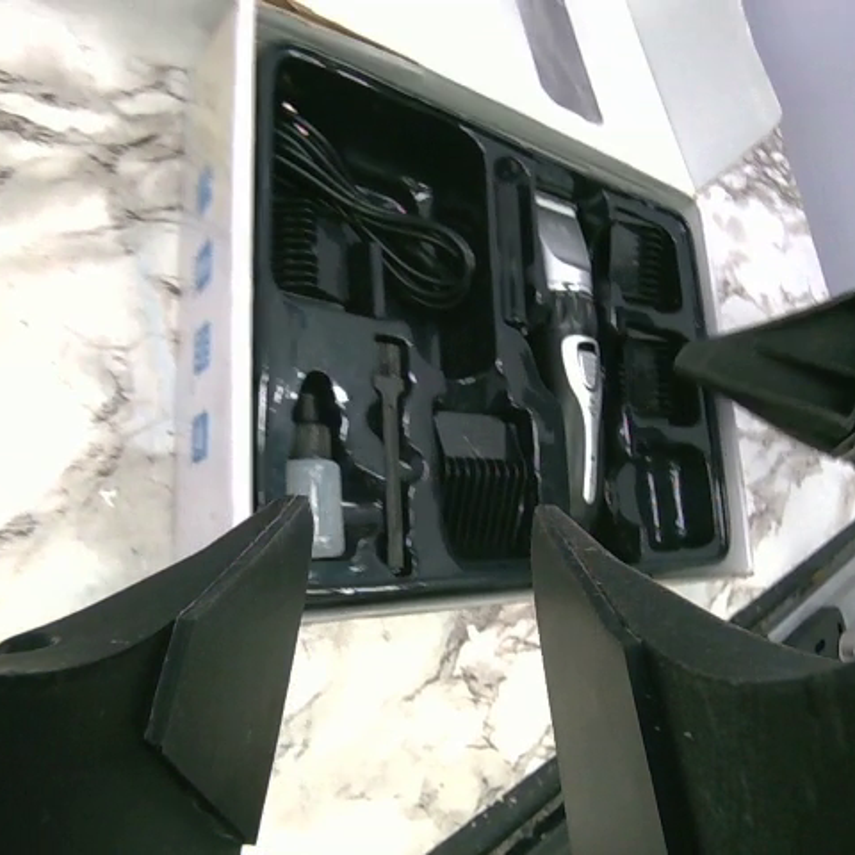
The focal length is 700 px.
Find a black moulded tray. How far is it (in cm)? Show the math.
Pixel: (481, 419)
Endpoints: (483, 131), (493, 596)
Apparent size = sqrt((493 - 483)^2 + (596 - 131)^2) = 465 px
Real size ≈ 19.6 cm
Depth = focal length * real size / apparent size = 700 * 19.6 / 465 = 29.5 cm
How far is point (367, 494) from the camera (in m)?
0.235
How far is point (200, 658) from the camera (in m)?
0.087
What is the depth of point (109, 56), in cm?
26.1
